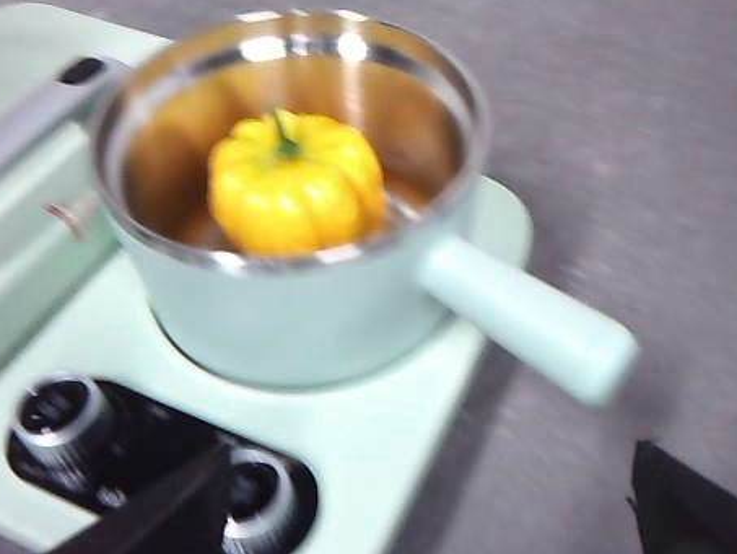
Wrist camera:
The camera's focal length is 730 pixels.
1. What distance separates pixel 150,297 from the camera (mm)? Tell me briefly.
In camera coordinates, pixel 150,297 has a depth of 319 millimeters.
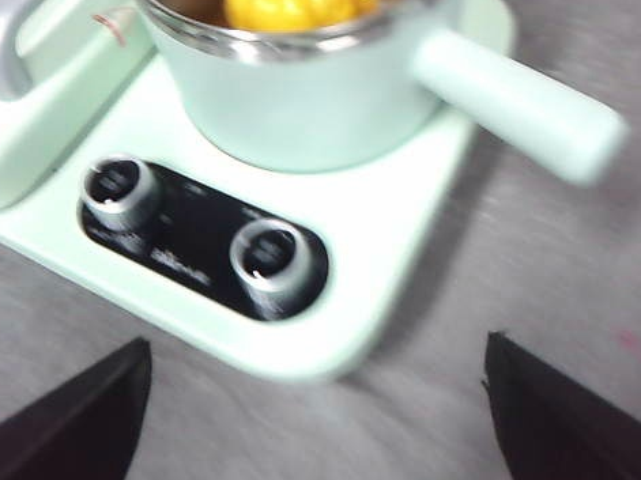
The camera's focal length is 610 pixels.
2. What distance separates pixel 55,397 from the camera (mm)? Tell me briefly.
In camera coordinates, pixel 55,397 has a depth of 97 millimeters.
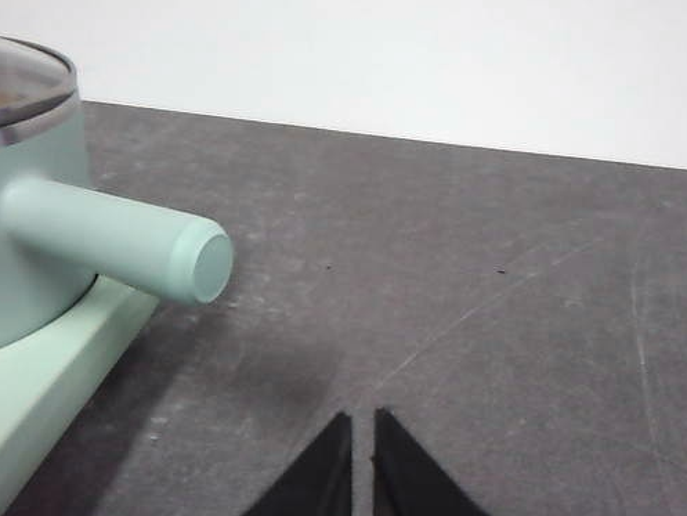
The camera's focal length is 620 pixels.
3. What distance separates pixel 221,22 from the camera (mm)? Tell me briefly.
In camera coordinates, pixel 221,22 has a depth of 691 millimeters.
